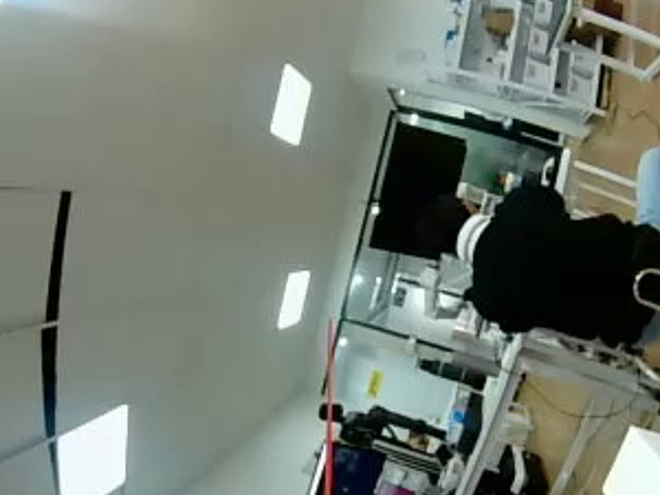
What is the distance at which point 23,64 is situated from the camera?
1382 mm

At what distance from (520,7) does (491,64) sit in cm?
69.3

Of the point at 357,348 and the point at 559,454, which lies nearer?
the point at 559,454

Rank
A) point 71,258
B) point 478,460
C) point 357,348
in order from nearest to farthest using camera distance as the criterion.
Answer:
point 478,460
point 71,258
point 357,348

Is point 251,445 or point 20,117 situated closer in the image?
point 20,117

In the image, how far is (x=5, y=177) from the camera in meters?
1.444

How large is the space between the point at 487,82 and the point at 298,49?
184.8cm

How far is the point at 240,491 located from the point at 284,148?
2989 mm

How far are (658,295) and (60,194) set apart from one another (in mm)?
2197

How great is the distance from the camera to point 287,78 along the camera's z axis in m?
3.535

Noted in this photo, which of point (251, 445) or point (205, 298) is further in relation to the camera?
point (251, 445)

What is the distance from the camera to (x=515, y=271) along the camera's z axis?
1.232 m

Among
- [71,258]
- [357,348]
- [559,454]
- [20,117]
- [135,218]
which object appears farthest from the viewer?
[357,348]

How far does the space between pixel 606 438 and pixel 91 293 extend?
8.923 feet

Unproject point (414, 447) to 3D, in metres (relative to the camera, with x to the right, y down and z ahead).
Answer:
(0.607, 1.391, 3.008)

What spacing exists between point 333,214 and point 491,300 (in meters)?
4.207

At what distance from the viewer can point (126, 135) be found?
2069 mm

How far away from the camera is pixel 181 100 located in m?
2.406

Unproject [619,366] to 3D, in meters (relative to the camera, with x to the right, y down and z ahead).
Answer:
(1.437, 0.518, 1.917)

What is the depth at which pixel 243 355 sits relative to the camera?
156.46 inches

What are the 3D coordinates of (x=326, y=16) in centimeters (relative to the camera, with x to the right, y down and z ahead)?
(-2.6, -211.8, 384.9)

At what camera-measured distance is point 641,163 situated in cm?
129.2

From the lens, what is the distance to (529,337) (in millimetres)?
1663
